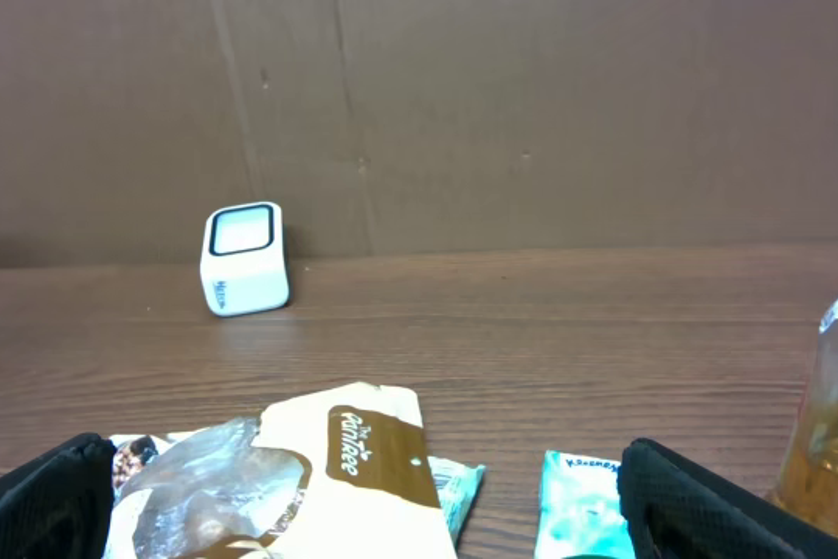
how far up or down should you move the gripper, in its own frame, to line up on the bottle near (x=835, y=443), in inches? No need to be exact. down 3
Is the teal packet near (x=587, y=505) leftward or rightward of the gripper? right
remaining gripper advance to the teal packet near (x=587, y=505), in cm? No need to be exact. 11
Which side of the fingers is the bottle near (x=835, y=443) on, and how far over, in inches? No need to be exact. right 8
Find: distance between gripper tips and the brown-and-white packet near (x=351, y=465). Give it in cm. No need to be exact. 19
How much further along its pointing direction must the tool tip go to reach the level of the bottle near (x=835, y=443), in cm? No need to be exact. 9
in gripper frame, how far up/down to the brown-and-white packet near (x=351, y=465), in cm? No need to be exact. down 14
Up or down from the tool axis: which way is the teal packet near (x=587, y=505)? down
